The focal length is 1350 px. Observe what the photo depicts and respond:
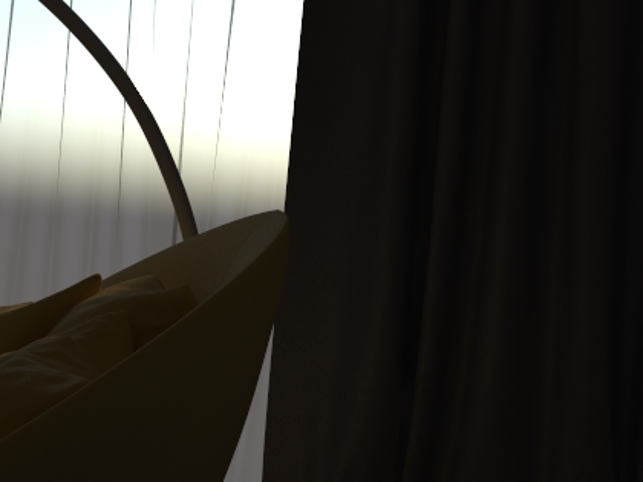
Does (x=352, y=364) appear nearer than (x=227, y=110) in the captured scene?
Yes

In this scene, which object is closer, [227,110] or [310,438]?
[310,438]

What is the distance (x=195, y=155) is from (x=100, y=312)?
224 cm

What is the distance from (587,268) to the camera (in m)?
3.94

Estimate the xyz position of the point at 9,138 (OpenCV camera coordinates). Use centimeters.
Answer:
(-112, -37, 504)

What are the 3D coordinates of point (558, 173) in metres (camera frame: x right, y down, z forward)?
(0.73, -0.21, 4.11)

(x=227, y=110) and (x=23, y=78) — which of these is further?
(x=23, y=78)

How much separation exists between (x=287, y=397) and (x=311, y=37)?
3.72 feet

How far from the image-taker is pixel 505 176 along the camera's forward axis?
13.3ft

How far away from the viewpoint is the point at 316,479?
423 centimetres

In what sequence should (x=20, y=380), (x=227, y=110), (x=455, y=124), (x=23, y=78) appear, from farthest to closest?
(x=23, y=78), (x=227, y=110), (x=455, y=124), (x=20, y=380)

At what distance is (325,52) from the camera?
4275 millimetres

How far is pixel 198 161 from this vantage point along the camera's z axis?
15.8ft

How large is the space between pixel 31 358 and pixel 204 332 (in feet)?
1.05

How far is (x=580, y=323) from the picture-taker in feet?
13.0

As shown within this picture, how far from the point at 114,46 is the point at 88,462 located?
3043 mm

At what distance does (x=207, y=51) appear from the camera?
4800 millimetres

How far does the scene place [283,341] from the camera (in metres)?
4.27

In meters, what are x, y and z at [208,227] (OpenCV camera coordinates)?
(-0.38, -0.05, 4.73)

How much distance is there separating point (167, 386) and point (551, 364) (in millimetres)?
2177

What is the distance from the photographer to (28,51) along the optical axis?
506 cm

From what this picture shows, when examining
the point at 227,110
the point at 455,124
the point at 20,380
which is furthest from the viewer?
the point at 227,110

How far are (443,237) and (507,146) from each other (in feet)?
1.13
